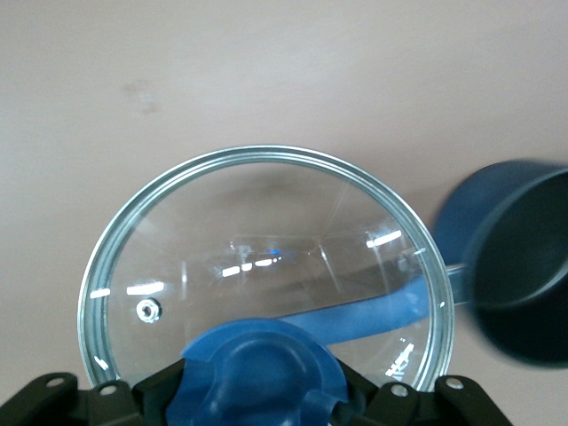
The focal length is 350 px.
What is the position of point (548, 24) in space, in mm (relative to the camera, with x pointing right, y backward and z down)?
(221, -289, -163)

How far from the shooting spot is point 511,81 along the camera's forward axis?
0.986 feet

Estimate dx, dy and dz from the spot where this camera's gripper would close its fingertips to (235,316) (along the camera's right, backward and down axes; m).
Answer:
(-0.038, -0.161, 0.032)

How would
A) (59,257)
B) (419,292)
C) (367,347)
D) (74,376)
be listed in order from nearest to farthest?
(74,376) → (419,292) → (367,347) → (59,257)

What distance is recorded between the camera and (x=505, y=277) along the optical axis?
1.137 feet

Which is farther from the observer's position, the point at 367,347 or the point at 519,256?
the point at 519,256

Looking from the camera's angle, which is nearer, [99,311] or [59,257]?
[99,311]

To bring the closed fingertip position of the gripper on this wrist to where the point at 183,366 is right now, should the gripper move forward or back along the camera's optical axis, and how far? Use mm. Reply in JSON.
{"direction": "back", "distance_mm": 42}

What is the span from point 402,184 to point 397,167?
0.67 inches

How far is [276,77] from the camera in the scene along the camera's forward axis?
0.296 meters

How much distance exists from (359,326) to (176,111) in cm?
23.4

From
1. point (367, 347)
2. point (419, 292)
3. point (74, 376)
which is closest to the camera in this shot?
point (74, 376)

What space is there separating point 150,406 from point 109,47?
0.971 feet

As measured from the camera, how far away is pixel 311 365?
113 mm

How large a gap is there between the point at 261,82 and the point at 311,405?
26.3cm

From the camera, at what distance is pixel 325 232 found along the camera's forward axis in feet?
1.016

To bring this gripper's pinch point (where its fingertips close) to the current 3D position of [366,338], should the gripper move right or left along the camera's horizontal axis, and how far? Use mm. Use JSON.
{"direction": "right", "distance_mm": 63}

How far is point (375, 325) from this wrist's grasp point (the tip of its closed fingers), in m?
0.069

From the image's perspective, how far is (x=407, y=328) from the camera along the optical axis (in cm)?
19.3

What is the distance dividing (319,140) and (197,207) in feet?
0.405

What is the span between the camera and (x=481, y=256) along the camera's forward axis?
0.336 meters

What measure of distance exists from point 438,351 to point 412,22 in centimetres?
25.8

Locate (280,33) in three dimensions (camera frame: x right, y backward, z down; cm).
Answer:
(-0.5, -28.7, -15.4)

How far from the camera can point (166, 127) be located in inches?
12.02

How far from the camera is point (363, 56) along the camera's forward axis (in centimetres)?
29.3

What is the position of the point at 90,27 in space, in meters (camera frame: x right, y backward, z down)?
(-0.163, -0.283, -0.158)
